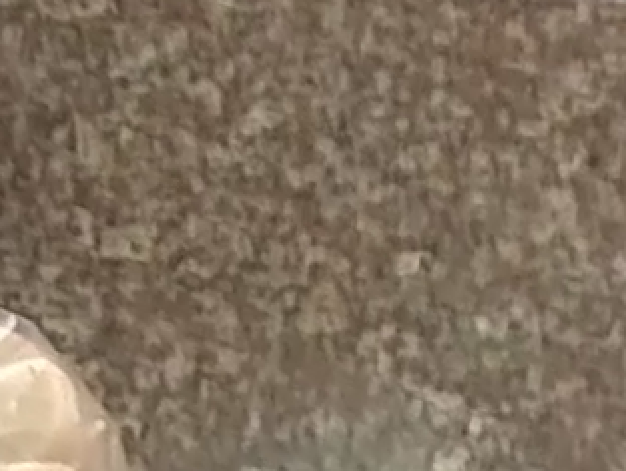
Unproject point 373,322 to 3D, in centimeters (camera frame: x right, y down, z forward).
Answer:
(2.0, 2.9, 47.4)

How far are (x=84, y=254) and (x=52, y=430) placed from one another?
0.451ft

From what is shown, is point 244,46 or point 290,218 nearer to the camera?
point 290,218

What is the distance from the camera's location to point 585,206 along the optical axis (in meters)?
0.508

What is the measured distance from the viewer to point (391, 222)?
1.654 ft

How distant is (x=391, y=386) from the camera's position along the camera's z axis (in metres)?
0.457

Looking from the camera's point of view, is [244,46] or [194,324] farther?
[244,46]

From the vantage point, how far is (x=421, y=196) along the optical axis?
0.513 m

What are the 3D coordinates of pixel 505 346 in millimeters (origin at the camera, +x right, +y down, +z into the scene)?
(63, 36, 468)

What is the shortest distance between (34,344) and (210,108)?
179mm

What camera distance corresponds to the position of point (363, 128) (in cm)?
53.6

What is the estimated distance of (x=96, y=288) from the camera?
0.486 m

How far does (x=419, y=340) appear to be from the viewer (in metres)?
0.469

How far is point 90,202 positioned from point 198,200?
39mm

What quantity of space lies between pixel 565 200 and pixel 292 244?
0.321ft

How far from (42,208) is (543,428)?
19.4 cm

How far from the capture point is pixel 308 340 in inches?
18.48

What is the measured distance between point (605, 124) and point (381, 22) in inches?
3.93

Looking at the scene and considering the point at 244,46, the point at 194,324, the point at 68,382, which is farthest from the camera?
the point at 244,46

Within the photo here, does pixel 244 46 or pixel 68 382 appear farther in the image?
pixel 244 46

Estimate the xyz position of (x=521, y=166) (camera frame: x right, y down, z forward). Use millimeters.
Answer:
(75, -24, 521)

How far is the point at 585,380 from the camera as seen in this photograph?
458 millimetres

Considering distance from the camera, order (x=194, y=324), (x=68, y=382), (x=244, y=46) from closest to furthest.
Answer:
(x=68, y=382), (x=194, y=324), (x=244, y=46)
